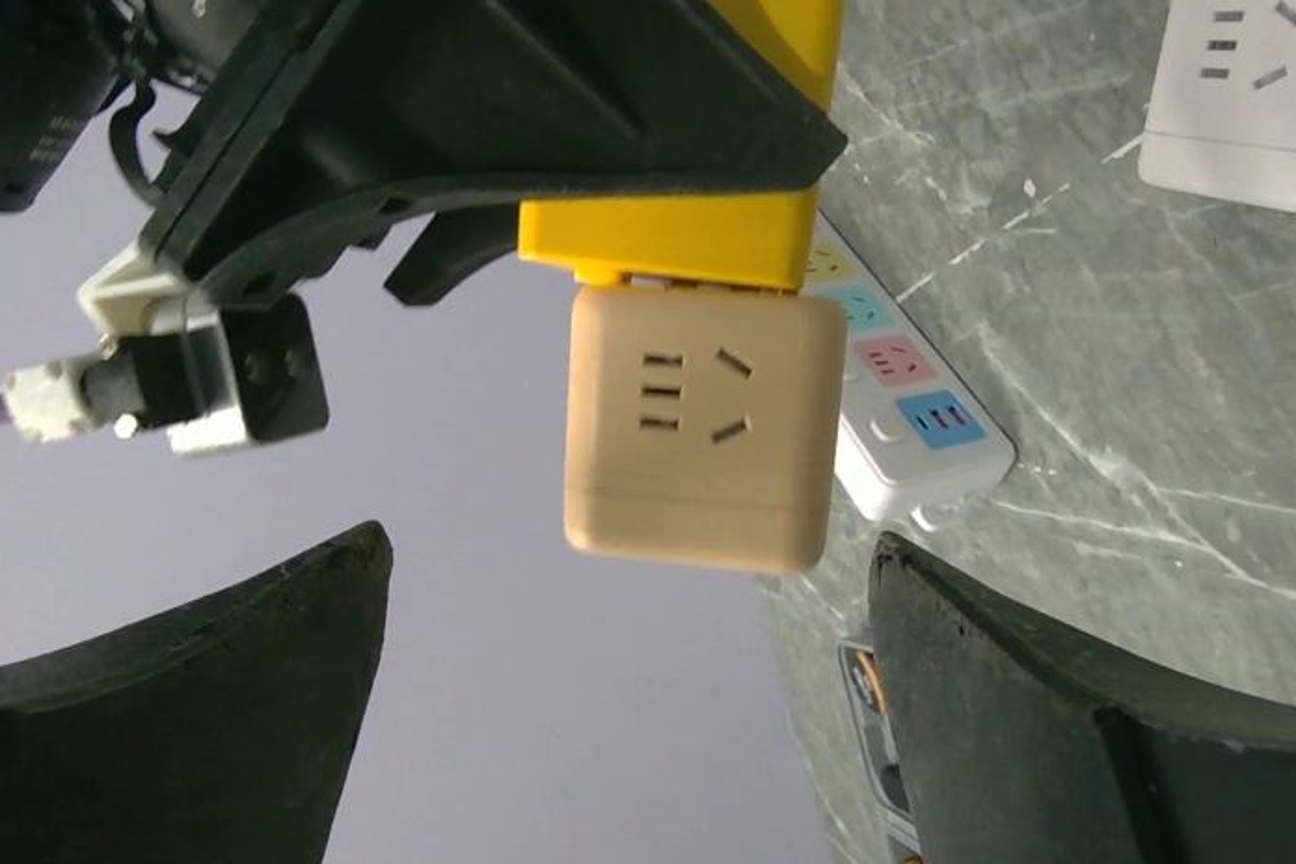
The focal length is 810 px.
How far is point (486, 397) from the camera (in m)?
0.717
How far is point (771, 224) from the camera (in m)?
0.157
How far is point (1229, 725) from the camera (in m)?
0.064
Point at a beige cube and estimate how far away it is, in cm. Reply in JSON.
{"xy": [704, 427], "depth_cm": 16.4}
